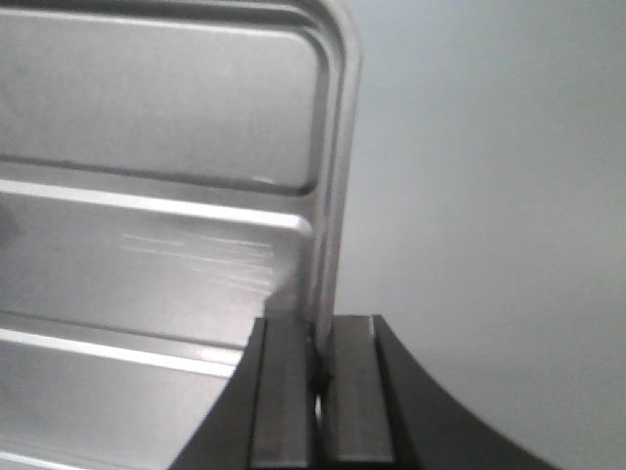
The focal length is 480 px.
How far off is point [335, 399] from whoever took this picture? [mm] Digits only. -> 88
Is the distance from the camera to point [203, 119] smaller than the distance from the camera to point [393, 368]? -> No
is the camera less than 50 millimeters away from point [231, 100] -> No
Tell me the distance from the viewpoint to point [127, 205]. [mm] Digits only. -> 136
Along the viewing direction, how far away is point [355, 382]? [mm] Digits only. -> 92
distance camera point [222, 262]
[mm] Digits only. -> 143
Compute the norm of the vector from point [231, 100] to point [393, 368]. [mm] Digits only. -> 70
